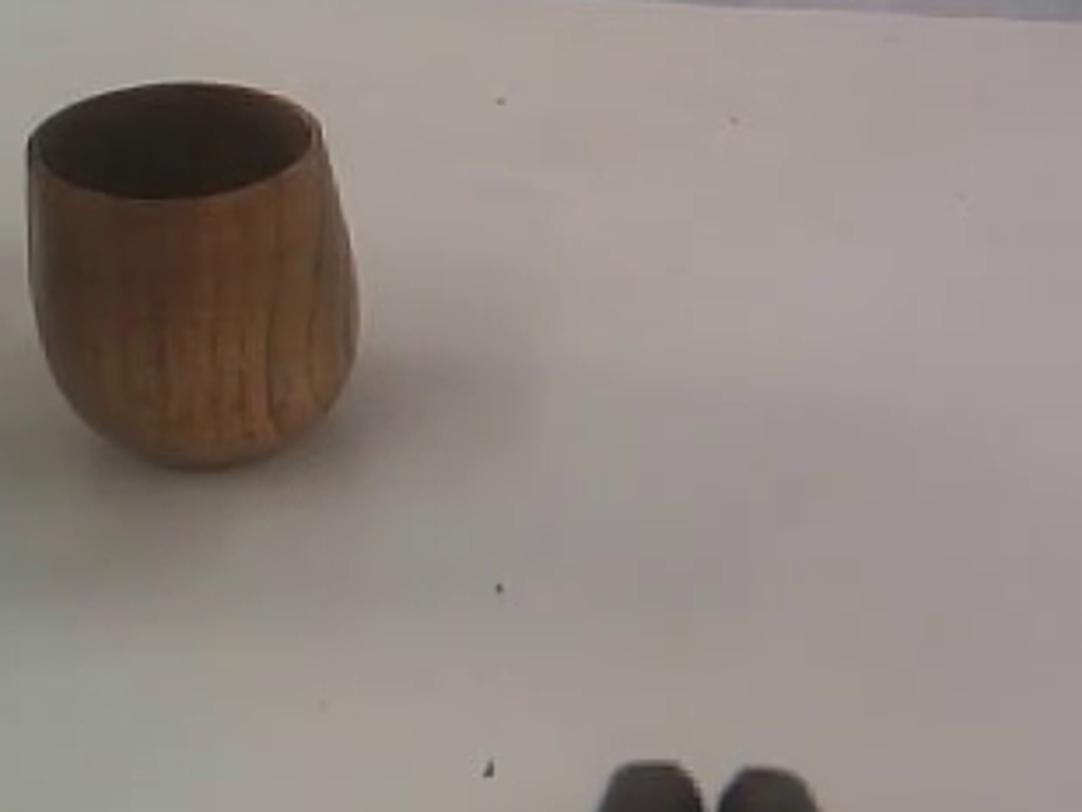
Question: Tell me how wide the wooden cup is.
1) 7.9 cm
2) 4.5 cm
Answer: 1) 7.9 cm

